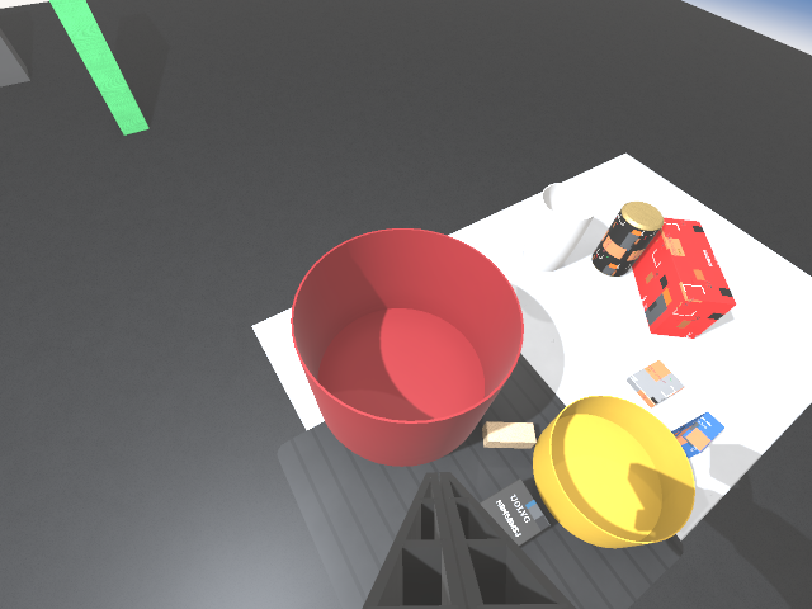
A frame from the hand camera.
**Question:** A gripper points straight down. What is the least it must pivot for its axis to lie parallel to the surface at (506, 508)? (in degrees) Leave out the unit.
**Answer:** 90

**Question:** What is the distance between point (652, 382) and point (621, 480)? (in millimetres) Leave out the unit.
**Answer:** 160

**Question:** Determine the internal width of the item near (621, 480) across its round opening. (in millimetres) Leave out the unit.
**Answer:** 161

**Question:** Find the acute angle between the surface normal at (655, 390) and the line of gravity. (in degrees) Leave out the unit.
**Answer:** 0

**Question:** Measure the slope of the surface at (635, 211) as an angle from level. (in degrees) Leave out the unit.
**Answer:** 1

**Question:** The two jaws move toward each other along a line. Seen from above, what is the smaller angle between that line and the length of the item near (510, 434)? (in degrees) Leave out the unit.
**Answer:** 1

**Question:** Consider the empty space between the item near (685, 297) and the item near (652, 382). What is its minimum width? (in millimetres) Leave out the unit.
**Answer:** 54

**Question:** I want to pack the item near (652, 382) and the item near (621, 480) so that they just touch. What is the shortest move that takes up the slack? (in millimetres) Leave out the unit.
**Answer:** 60

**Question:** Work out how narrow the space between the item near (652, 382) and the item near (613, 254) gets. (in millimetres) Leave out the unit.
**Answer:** 168

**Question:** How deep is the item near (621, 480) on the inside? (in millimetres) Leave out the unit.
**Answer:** 62

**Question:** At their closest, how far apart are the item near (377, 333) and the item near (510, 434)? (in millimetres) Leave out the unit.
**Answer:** 8

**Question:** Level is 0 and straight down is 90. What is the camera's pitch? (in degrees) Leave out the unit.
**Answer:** 55

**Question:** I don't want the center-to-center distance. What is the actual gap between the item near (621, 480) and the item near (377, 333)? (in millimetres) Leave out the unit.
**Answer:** 77

